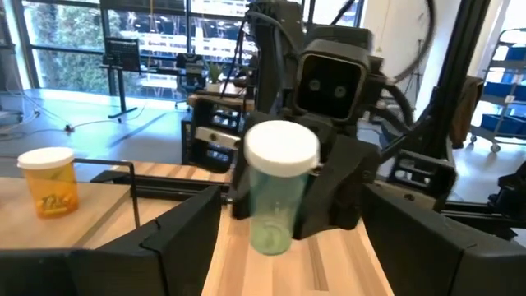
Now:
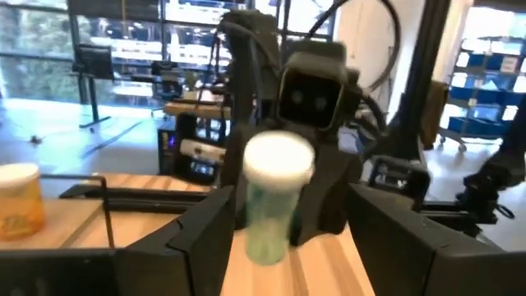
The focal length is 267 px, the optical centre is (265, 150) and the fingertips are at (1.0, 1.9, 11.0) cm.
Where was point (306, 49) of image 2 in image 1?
[328, 35]
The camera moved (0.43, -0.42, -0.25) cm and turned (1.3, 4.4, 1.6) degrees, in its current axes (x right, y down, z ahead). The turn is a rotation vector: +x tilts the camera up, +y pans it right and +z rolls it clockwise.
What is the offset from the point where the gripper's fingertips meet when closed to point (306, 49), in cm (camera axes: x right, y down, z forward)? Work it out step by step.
Match in image 1: (328, 35)
Lens distortion: small
Corrected for the turn = (328, 35) rotated by (-1.3, -4.4, -1.6) degrees = (303, 42)
Parallax in y = 42 − 49 = -7 px, too small to triangulate
Depth ≈ 22.7 cm
Right of the camera = (x − centre x) × depth ÷ focal length = (306 − 265) × 22.7 ÷ 267 = 3.5 cm
Down from the camera = (y − centre y) × depth ÷ focal length = (49 − 150) × 22.7 ÷ 267 = -8.6 cm
From the fingertips = (right, down, depth) − fingertips = (3.5, -8.6, 22.7) − (1.0, 1.9, 11.0) = (2.5, -10.5, 11.7) cm
If I closed now, would that point be between the fingertips? no
